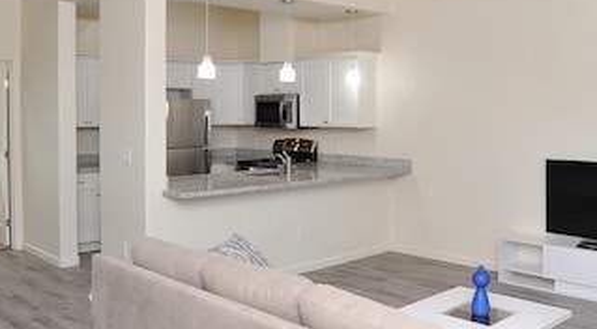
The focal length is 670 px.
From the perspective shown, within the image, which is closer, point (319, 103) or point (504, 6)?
point (504, 6)

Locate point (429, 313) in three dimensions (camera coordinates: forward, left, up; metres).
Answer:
(3.65, -0.73, -0.82)

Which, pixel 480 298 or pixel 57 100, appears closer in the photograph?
pixel 480 298

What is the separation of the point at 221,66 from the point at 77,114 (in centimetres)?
180

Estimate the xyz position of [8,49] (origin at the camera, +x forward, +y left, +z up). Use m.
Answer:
(7.16, 2.96, 1.18)

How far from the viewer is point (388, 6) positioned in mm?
6918

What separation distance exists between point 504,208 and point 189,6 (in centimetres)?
462

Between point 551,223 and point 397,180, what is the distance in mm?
1866

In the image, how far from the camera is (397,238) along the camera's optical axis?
715cm

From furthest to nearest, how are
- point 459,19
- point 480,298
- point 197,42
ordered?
1. point 197,42
2. point 459,19
3. point 480,298

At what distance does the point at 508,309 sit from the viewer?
146 inches

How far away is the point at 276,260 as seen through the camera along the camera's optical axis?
6088 millimetres

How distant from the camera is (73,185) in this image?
6.60 meters

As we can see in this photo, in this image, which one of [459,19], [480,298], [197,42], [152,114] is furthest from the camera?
[197,42]

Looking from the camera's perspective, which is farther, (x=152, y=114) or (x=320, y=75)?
(x=320, y=75)

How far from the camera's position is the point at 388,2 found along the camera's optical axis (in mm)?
6919

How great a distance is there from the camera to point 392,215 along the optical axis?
23.5 feet

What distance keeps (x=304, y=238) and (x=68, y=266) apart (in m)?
2.24

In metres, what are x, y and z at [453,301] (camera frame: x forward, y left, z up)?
(3.88, -0.91, -0.81)

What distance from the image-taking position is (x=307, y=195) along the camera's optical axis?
20.8 feet

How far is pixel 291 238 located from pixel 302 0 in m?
2.18

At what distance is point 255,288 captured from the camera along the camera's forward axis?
2482 mm

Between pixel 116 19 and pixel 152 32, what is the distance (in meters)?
0.54
